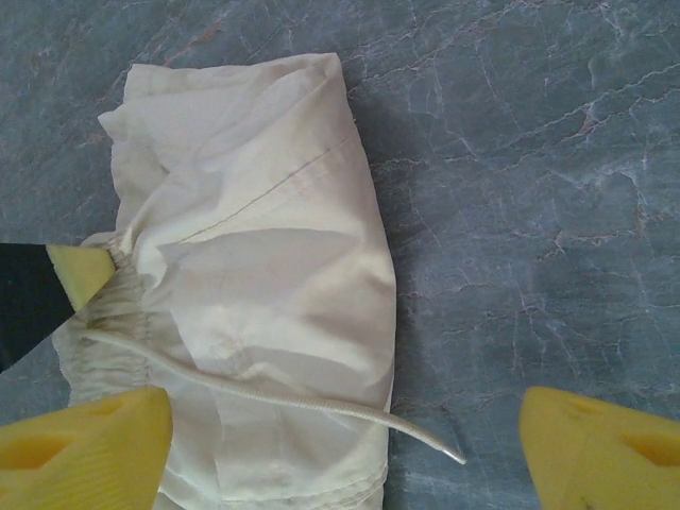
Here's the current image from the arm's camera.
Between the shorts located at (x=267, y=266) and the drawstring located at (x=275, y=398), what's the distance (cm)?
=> About 5.9 centimeters, straight-line.
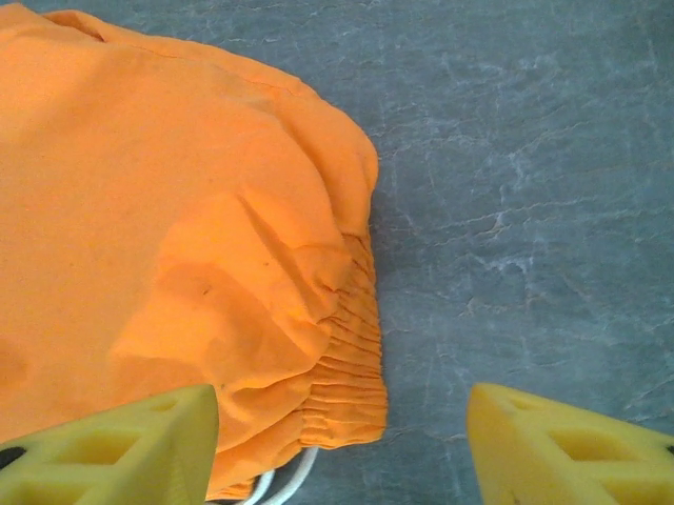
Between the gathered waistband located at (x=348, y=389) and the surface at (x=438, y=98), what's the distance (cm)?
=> About 20.9 centimeters, straight-line.
